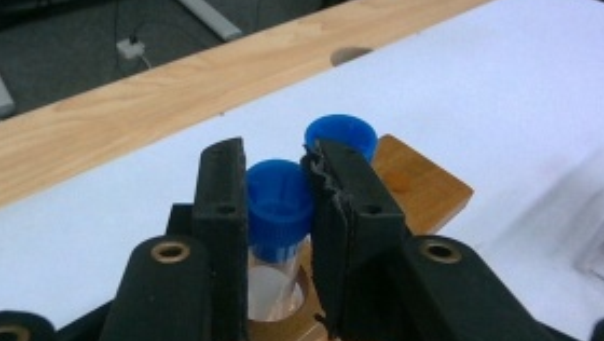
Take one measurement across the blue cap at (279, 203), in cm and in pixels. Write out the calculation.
Actual size ≈ 2.0 cm
Edges: (278, 160), (282, 259)
Size in pixels = √((282 - 278)² + (259 - 160)²) = 99 px
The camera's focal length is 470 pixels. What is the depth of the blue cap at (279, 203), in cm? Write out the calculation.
Distance from the camera = focal length × actual size / size in pixels = 470 × 2.0 / 99 = 9.5 cm
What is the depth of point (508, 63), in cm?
36.4
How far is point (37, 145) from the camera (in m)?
0.307
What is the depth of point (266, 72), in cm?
37.7
